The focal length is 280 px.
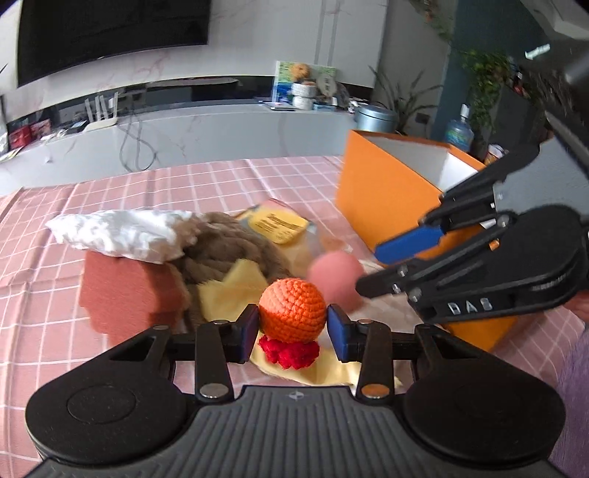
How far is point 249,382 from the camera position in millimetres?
180

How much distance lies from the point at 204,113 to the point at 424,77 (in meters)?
1.718

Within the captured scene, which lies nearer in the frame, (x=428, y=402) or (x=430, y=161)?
(x=428, y=402)

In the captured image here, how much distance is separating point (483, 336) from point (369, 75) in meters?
1.933

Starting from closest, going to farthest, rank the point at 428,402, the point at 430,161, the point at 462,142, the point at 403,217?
1. the point at 428,402
2. the point at 403,217
3. the point at 430,161
4. the point at 462,142

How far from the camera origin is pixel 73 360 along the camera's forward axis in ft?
0.515

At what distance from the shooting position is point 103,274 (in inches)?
6.52

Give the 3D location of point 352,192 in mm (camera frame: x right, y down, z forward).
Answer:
(73, -66, 342)

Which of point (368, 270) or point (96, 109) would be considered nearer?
point (368, 270)

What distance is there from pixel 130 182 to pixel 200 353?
425mm

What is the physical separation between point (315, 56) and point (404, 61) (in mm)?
745

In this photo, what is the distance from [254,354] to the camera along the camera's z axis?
0.182m

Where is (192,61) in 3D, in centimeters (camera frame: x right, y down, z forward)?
(-57.0, -101.7, 119.8)

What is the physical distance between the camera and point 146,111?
121.6 centimetres

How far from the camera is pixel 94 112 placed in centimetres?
109.6

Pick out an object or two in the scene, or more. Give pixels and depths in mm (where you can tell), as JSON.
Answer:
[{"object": "checked counter", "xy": [55, 349]}, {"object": "orange ball", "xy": [293, 307], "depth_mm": 129}]

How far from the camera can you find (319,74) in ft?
4.822

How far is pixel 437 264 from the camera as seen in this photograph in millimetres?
119
